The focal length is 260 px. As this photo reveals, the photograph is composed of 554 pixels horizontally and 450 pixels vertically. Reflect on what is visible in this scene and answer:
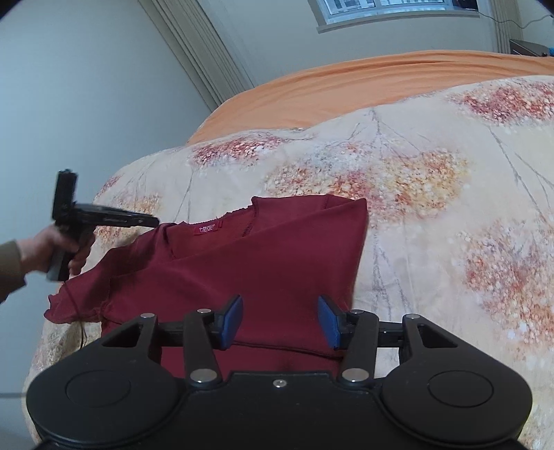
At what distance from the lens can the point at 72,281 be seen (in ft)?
1.622

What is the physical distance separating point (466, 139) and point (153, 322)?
425 millimetres

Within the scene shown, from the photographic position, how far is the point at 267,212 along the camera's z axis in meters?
0.341

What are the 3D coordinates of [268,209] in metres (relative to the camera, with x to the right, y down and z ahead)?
(-0.015, -0.038, 0.343)

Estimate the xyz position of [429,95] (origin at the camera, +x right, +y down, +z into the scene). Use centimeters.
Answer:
(28.9, -27.8, 38.3)

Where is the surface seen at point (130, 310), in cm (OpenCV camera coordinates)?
(-24.2, 11.7, 35.9)

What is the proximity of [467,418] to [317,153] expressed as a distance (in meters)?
0.381

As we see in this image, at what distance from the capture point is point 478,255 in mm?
204

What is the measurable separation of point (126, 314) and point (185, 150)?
0.395 m

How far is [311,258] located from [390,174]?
0.168 meters

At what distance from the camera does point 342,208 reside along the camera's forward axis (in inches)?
11.05

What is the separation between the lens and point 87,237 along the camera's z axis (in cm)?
33.7

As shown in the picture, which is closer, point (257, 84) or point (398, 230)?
point (398, 230)

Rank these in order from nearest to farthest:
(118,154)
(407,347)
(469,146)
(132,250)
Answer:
1. (407,347)
2. (469,146)
3. (132,250)
4. (118,154)

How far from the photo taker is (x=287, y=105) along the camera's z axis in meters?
0.870

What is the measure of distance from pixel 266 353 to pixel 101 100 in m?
1.987

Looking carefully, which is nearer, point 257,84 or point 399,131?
point 399,131

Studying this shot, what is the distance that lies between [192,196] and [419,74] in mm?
856

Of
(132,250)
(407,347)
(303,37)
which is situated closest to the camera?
(407,347)

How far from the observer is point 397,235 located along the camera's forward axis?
0.841ft

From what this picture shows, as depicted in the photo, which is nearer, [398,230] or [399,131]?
[398,230]

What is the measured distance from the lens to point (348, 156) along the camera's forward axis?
352 mm

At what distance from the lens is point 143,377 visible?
0.051 m
